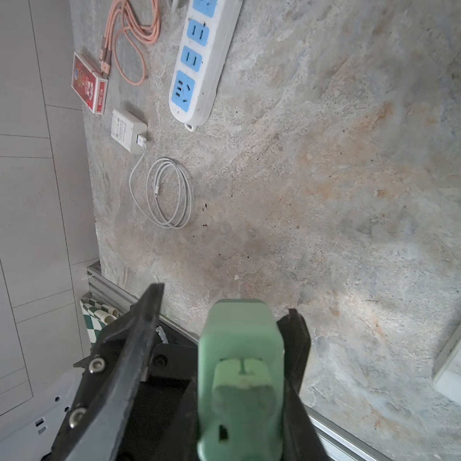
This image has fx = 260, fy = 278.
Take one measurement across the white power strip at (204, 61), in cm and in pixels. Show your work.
True size ~ 5.6 cm
Edges: (178, 54), (222, 67)
Size in the image = sqrt((222 - 178)**2 + (67 - 54)**2) = 46 px
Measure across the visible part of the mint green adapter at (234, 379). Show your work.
True size ~ 2.3 cm
Edges: (198, 379), (283, 381)
Size in the image = sqrt((283 - 198)**2 + (381 - 379)**2) = 85 px
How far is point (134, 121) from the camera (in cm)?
41.0
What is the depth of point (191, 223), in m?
0.407
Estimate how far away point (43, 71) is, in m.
0.536
